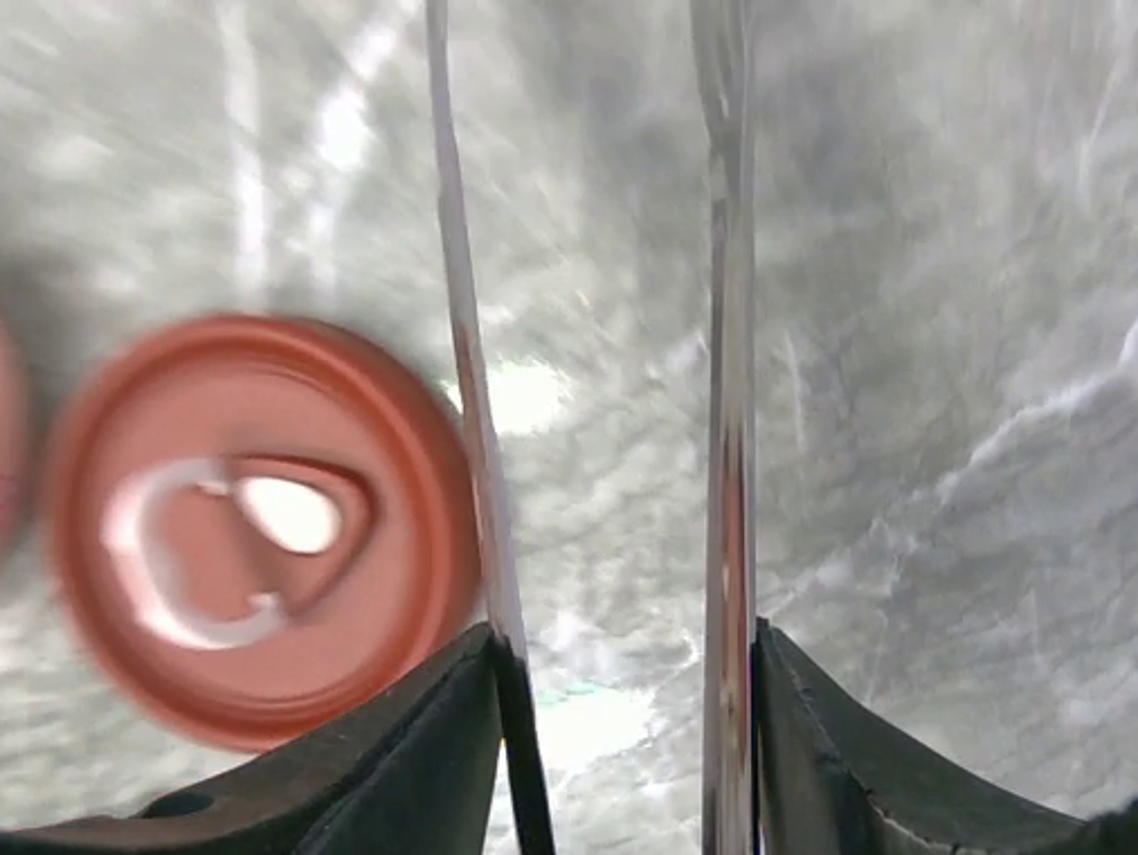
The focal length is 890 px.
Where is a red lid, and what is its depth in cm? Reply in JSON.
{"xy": [262, 496], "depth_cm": 21.8}
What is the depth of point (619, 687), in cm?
23.7
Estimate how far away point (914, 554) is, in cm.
22.3
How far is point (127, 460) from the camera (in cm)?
22.7
